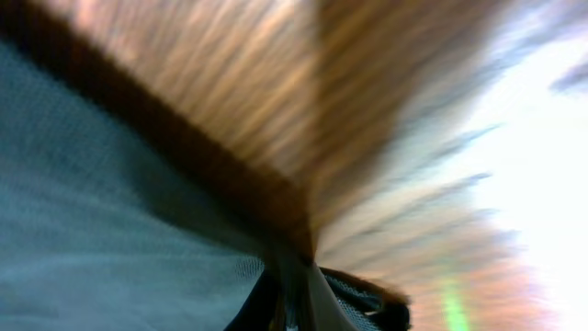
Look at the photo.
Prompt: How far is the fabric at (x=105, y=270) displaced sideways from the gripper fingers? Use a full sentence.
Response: Centering the tool tip on the fabric at (x=105, y=270) calls for a sideways translation of 7.5 cm to the left.

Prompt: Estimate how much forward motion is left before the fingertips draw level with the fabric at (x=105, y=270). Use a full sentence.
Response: Ignoring sideways offset, the fabric at (x=105, y=270) is ahead of the fingertips along the approach axis by 1.8 cm.

